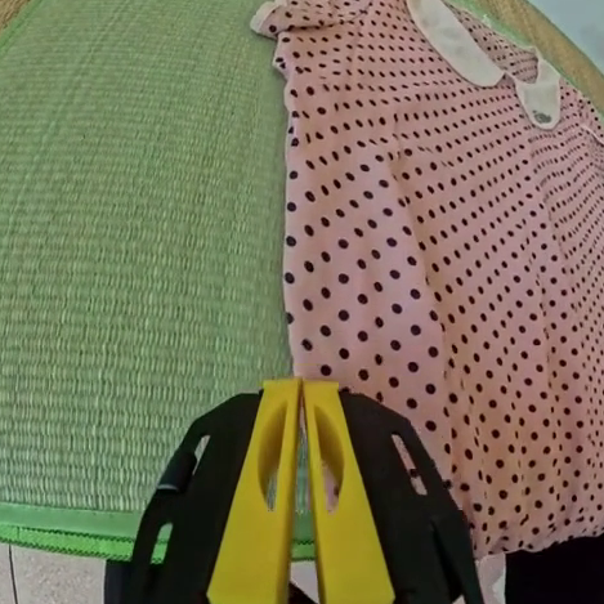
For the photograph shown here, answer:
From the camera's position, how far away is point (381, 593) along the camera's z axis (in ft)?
0.169

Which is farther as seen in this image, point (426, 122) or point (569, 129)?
point (569, 129)

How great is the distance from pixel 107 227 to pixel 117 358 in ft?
0.299

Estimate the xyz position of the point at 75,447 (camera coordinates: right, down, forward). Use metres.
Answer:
(-0.135, 0.078, 0.177)

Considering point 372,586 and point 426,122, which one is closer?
point 372,586

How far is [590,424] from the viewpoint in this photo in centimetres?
34.2

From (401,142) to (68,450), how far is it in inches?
14.77

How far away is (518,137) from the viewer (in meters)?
0.426

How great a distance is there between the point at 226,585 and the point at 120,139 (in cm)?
29.3

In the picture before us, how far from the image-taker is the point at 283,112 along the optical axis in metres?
0.305

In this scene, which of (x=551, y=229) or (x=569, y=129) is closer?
(x=551, y=229)

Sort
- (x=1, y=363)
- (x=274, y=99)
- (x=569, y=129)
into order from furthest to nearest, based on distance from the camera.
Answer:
(x=569, y=129) → (x=274, y=99) → (x=1, y=363)

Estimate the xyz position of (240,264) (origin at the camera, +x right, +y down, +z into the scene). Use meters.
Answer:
(-0.041, -0.026, 0.248)

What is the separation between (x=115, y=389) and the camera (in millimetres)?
198

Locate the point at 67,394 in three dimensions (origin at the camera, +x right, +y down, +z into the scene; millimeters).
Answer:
(-142, 48, 188)

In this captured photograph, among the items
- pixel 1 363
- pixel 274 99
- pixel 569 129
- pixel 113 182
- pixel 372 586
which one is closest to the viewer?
pixel 372 586

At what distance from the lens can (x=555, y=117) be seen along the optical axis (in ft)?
1.652

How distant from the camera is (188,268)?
0.774 feet

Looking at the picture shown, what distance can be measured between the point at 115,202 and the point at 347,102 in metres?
0.221

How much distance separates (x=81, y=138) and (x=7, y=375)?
18.0cm

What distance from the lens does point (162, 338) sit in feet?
0.712

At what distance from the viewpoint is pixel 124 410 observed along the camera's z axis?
194 mm
